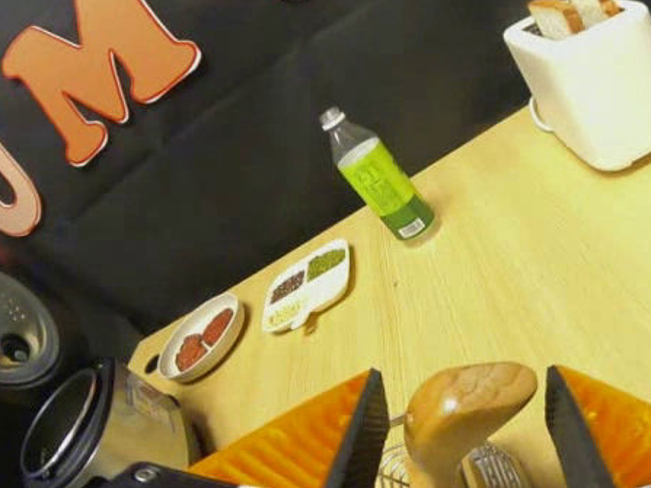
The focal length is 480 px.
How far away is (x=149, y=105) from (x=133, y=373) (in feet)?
1.650

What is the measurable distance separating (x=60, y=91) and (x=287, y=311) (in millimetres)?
619

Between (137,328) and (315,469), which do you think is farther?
(137,328)

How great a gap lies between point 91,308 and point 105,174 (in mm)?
451

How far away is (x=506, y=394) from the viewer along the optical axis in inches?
4.83

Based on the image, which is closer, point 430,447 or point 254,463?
point 254,463

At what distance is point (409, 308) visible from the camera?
1.580 feet

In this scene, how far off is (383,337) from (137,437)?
0.942 ft

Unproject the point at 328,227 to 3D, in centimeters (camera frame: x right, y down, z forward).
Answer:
(0.5, -3.3, 86.8)

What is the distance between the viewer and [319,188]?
0.822 meters

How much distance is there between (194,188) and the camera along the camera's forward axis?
83.7 cm

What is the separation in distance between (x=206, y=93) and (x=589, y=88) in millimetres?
604

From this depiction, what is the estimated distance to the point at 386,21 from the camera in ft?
2.108

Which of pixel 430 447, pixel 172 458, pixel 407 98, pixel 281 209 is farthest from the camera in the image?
pixel 281 209

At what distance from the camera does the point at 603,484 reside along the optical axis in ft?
0.253

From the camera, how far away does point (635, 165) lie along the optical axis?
0.386 metres

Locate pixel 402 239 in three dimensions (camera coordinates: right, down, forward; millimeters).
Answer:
(96, -6, 577)

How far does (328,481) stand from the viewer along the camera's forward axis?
98 millimetres

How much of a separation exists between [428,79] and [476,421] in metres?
0.683

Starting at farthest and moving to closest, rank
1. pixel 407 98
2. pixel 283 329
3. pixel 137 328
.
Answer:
pixel 137 328 > pixel 407 98 > pixel 283 329

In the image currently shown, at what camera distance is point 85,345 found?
117.0 cm

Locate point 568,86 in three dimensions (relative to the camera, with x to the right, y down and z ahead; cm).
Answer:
(21.1, -15.5, 34.5)

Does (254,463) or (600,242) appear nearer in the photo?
(254,463)
